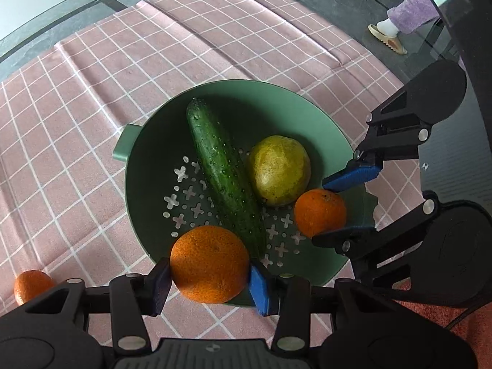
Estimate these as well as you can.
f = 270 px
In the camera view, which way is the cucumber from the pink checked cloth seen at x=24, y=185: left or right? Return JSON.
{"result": "right"}
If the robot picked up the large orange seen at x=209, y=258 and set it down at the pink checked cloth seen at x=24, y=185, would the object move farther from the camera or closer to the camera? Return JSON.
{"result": "farther"}
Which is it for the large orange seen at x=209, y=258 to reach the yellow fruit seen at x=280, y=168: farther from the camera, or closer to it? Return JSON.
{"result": "farther"}
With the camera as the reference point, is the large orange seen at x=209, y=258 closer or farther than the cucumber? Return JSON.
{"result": "closer"}
